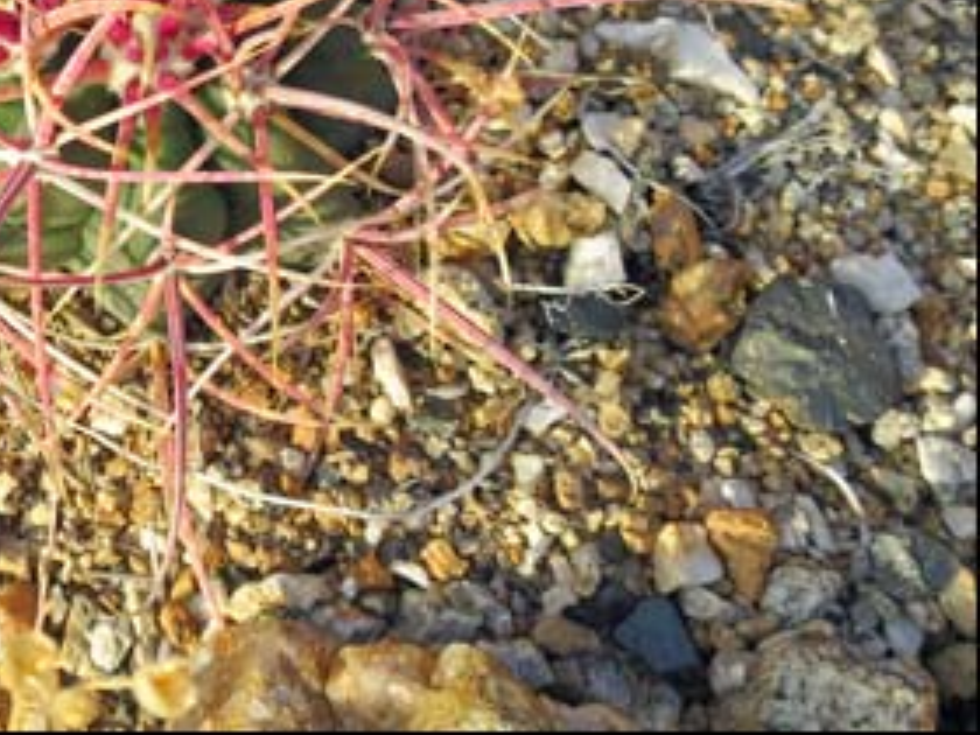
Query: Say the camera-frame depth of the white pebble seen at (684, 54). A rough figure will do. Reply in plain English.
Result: 45 centimetres, roughly.
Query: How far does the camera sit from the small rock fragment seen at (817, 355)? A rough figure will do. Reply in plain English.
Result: The small rock fragment seen at (817, 355) sits about 42 centimetres away.
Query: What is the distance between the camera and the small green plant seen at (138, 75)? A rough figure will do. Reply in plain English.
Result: Roughly 37 centimetres from the viewpoint.
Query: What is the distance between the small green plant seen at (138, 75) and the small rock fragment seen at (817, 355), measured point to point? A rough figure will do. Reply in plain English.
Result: Close to 13 centimetres.
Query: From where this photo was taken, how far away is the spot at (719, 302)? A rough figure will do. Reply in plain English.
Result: The spot at (719, 302) sits about 42 centimetres away.
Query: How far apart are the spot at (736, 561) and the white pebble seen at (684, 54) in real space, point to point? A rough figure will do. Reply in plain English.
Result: Roughly 9 centimetres.
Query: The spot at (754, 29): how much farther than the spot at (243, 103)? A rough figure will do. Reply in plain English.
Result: By about 9 centimetres.
